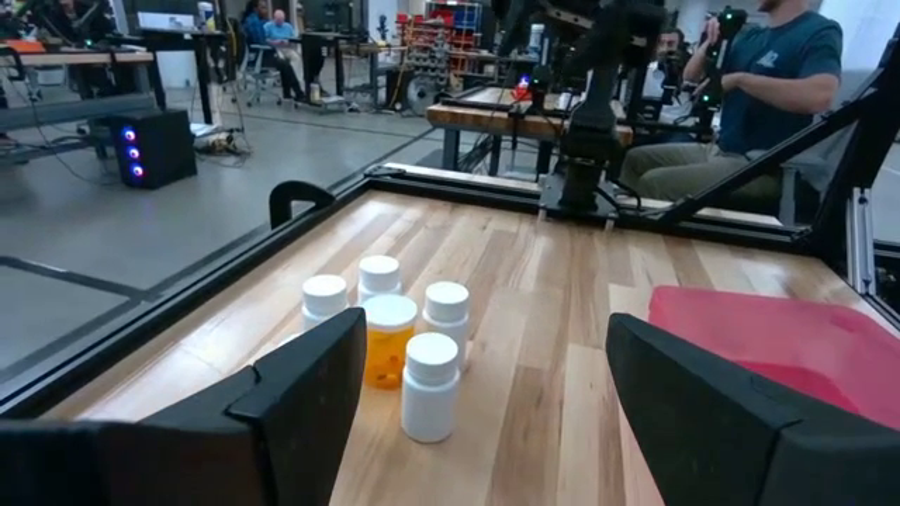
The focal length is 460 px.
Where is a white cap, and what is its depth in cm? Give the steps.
Location: (445, 294)
Opposite edges: (427, 300), (467, 303)
Size in the image = √((467 − 427)² + (303 − 300)²) = 40 px
True size ≈ 3.3 cm
Depth = focal length × true size / size in the image = 460 × 3.3 / 40 = 38.0 cm
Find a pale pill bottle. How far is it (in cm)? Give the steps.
Location: (429, 394)
Opposite edges: (424, 442), (435, 333)
Size in the image = √((435 − 424)² + (442 − 333)²) = 110 px
True size ≈ 7.8 cm
Depth = focal length × true size / size in the image = 460 × 7.8 / 110 = 32.6 cm
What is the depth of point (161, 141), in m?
3.298
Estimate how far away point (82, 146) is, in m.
3.393
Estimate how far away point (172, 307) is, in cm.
42.3
